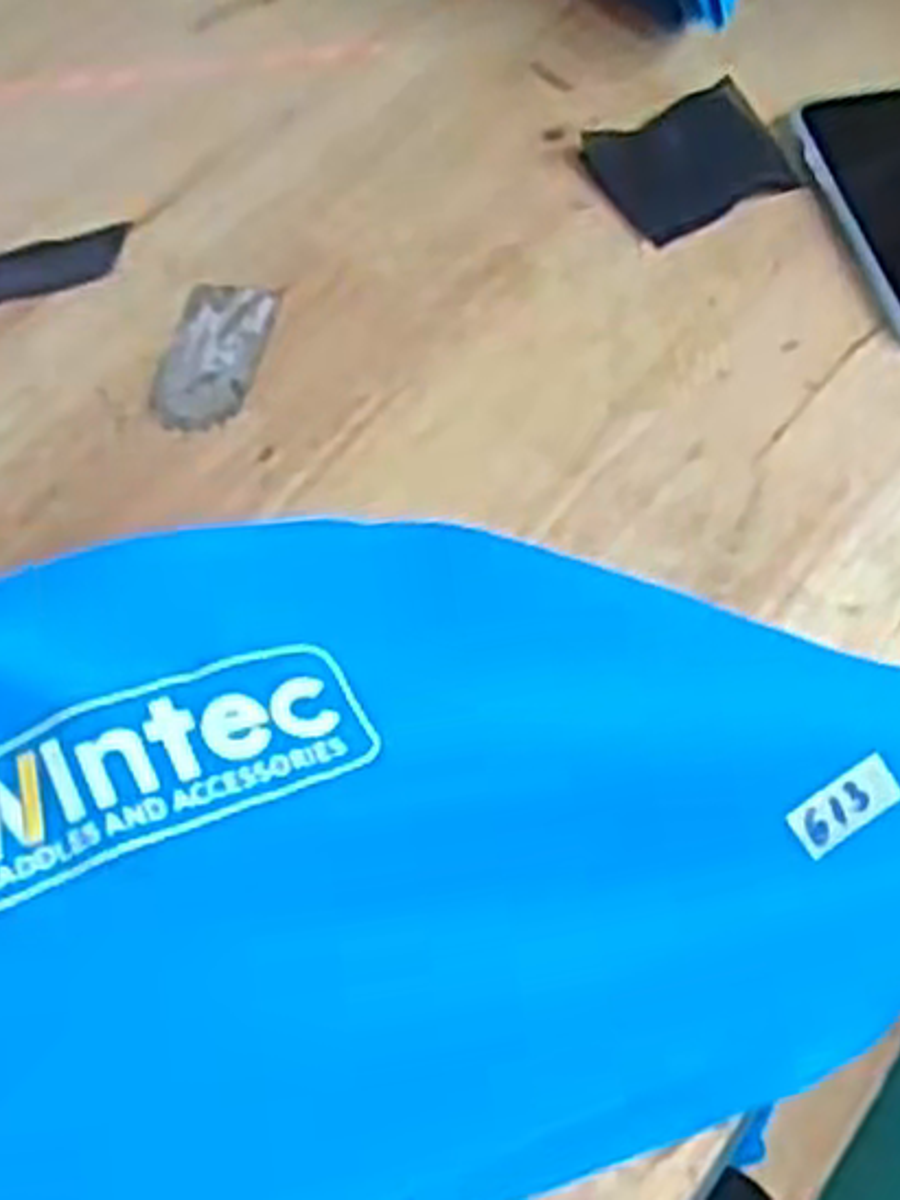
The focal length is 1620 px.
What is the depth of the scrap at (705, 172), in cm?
66.4
